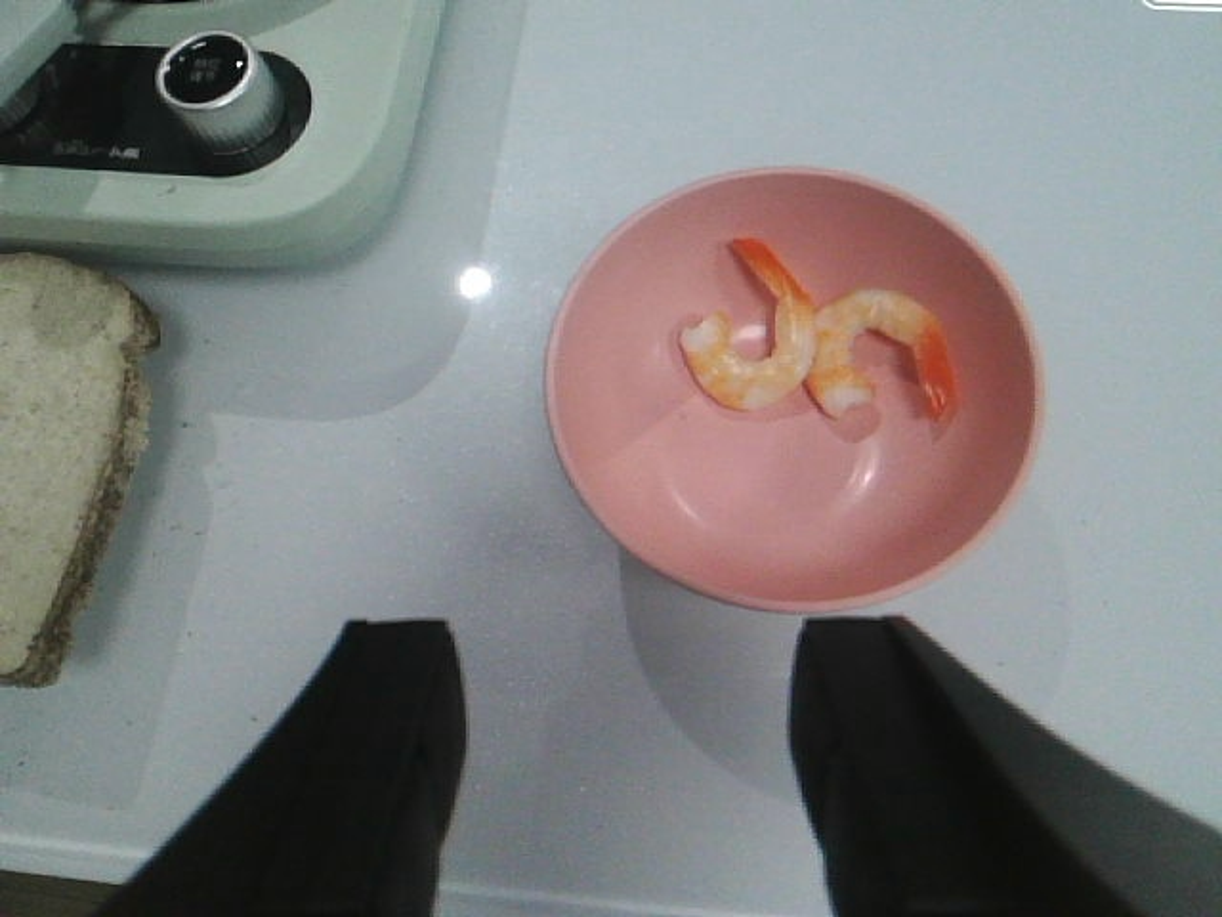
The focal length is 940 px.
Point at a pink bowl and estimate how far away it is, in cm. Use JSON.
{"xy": [783, 507], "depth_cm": 29.4}
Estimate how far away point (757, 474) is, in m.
0.299
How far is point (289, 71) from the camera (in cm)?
30.9
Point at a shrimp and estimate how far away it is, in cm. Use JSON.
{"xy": [739, 383], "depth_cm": 30.1}
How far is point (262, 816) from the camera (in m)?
0.080
